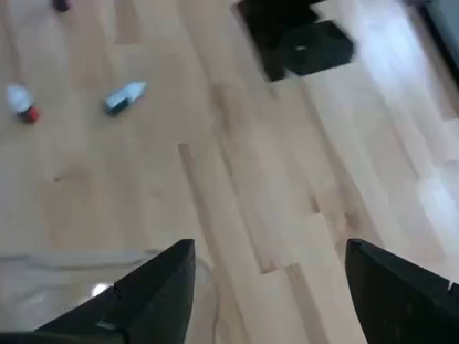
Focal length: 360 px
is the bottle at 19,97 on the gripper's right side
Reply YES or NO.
NO

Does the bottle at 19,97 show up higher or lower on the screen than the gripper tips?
higher

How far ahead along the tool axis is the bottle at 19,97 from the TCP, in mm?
231 mm

